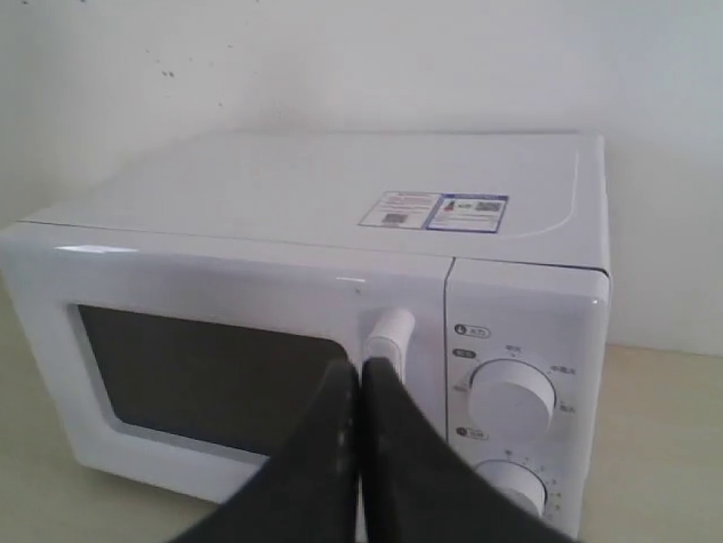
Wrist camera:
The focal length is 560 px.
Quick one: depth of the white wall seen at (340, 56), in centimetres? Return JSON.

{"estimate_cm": 60}

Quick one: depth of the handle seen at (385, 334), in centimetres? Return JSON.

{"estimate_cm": 30}

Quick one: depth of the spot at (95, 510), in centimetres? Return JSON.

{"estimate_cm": 51}

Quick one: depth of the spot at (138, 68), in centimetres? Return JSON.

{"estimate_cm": 70}

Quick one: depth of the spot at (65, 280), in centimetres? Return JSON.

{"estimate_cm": 40}

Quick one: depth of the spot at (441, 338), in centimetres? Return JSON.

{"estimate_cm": 32}

